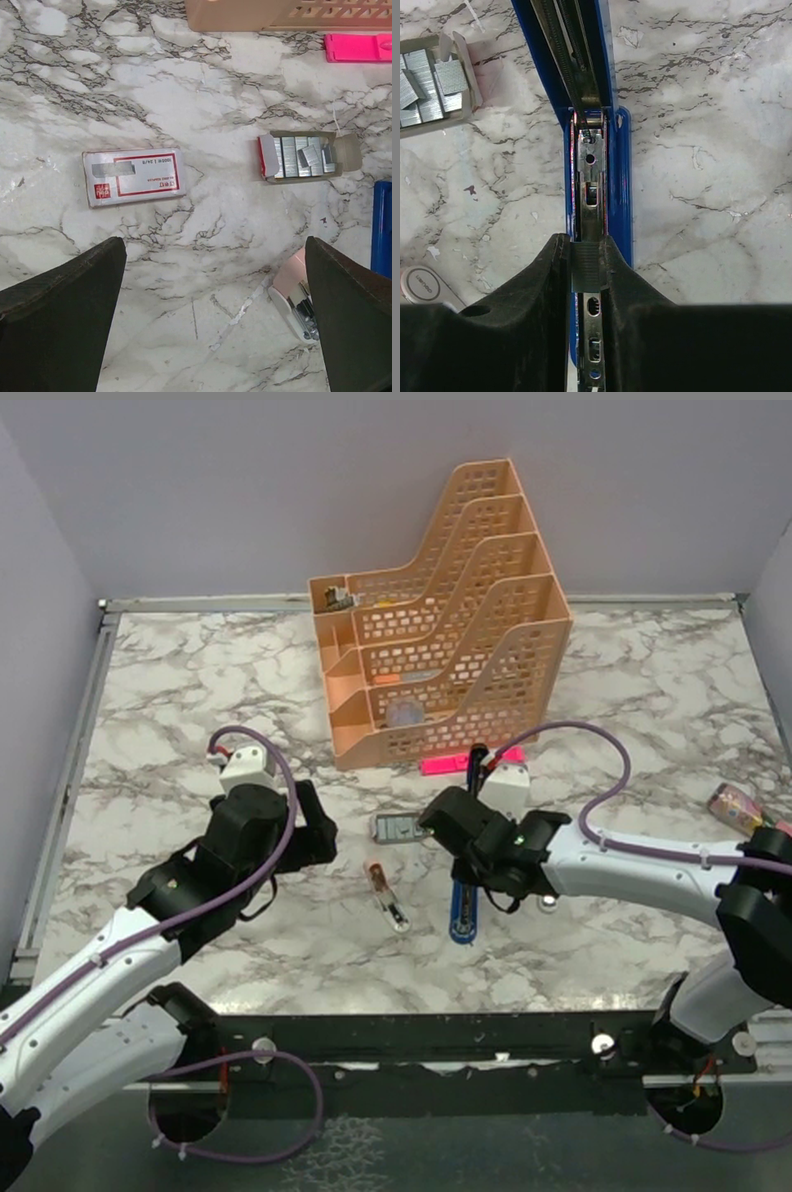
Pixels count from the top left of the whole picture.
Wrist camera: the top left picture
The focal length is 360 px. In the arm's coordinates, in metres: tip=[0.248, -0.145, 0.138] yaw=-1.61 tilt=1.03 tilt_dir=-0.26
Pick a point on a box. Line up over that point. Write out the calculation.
Box: at (132, 176)
Where the gripper would land: (163, 243)
Offset right in the picture: about -0.026 m
Offset up in the picture: about 0.047 m
Picture right, in the arm's axes = (cos(yaw), sin(yaw)) = (cos(-1.61), sin(-1.61)) = (-0.039, -0.999)
Picture up, in the arm's axes = (-sin(yaw), cos(yaw)) = (0.999, -0.039)
Move = offset right * picture right + offset up * picture up = -0.026 * (-0.039, -0.999) + 0.047 * (0.999, -0.039) = (0.048, 0.024) m
Target = tip + move = (0.248, -0.145) + (0.048, 0.024) = (0.296, -0.121) m
Distance to move = sqrt(0.048^2 + 0.024^2) = 0.054 m
Lined up before the move (within 0.02 m)? 0.054 >= 0.02, so no
